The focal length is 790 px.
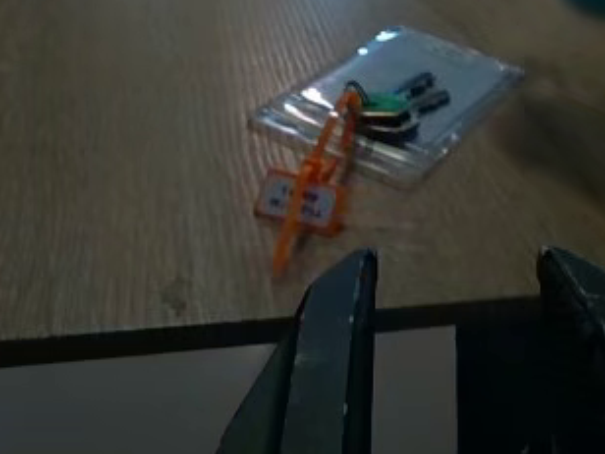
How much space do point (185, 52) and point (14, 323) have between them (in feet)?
0.487

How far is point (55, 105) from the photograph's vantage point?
27.5 cm

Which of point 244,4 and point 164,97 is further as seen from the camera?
point 244,4

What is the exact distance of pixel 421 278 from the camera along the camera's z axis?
223 mm

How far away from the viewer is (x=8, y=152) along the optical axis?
0.252 metres

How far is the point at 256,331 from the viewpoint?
0.209 metres

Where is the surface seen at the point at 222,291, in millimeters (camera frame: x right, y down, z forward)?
(-20, 17, 212)

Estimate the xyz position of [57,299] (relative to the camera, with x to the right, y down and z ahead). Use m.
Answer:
(-0.061, 0.018, 0.206)

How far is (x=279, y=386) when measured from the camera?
8.4cm

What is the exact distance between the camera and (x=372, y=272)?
10.6 centimetres

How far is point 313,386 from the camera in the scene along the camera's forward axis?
0.264 feet

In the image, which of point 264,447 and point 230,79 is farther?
point 230,79

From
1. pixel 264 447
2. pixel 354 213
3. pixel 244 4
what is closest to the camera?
pixel 264 447

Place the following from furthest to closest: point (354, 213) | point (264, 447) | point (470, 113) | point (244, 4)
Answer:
point (244, 4) → point (470, 113) → point (354, 213) → point (264, 447)

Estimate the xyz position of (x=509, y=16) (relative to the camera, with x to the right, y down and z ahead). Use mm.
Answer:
(102, -104, 371)

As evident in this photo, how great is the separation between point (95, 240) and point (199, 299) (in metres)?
0.037

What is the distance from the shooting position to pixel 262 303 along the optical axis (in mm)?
210

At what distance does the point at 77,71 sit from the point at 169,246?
0.340 feet

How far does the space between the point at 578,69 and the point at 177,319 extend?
0.222 metres

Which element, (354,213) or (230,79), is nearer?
(354,213)

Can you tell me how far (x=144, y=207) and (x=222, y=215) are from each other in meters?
0.023

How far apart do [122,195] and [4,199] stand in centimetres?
3.2

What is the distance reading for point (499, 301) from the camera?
0.219 metres
